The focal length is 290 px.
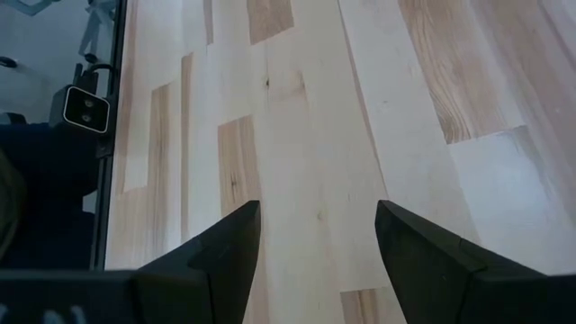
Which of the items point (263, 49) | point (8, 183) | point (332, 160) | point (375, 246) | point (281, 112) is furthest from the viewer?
point (8, 183)

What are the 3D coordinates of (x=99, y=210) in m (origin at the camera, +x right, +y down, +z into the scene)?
(-0.203, 0.050, 0.307)

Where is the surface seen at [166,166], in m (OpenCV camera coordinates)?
(-0.121, 0.003, 0.285)

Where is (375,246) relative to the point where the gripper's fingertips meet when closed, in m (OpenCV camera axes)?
(0.046, 0.035, 0.079)

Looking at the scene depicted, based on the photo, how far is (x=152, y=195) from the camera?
28.2 cm

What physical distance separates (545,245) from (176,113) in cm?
30.8

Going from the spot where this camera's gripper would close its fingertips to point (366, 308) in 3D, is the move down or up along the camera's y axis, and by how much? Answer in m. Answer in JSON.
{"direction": "down", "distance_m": 0.072}

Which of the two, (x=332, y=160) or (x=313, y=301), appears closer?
(x=313, y=301)

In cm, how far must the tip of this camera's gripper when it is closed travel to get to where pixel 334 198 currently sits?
10.1

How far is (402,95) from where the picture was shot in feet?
0.683

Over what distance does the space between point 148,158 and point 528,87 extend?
0.319 metres

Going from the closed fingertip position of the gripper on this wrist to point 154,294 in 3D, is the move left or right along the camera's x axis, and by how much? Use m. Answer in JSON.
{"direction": "left", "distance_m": 0.031}

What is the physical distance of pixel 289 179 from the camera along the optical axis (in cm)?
22.7

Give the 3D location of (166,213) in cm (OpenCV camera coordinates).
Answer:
(-11.3, 4.6, 26.8)

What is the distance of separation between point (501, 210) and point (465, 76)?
90 mm

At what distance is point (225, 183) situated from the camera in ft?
0.822

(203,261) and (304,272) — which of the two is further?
(304,272)

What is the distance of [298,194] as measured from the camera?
22.0 centimetres

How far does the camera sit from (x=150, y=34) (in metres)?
0.358

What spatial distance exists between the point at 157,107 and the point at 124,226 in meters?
0.128

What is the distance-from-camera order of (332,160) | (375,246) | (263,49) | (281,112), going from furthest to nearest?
(263,49)
(281,112)
(332,160)
(375,246)

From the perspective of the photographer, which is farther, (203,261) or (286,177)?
(286,177)

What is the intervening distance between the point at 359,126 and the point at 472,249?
0.515ft

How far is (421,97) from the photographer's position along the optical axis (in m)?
0.202

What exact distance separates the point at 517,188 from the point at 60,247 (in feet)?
2.518

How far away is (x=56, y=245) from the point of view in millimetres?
599

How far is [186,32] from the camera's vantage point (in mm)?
330
